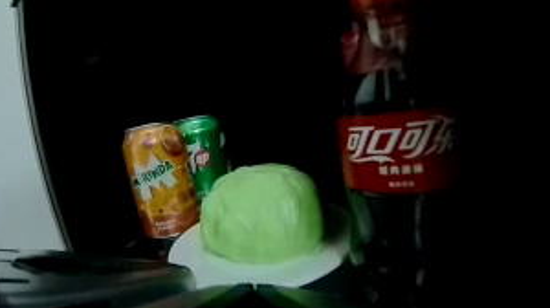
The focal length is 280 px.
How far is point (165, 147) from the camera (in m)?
0.25
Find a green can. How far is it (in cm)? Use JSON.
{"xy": [204, 134], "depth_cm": 29.9}
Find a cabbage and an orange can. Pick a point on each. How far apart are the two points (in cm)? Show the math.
Cabbage: pixel (285, 222), depth: about 17.4 cm
Orange can: pixel (154, 147), depth: about 24.4 cm
Difference in the image plane: about 12.2 cm
Depth difference = 24.4 - 17.4 = 7.0 cm
Total distance = sqrt(difference in the image plane^2 + depth difference^2) = sqrt(12.2^2 + 7.0^2) = 14.1 cm
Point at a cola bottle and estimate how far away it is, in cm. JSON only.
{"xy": [398, 158], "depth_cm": 10.3}
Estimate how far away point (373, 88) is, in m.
0.11
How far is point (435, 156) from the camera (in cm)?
9.8
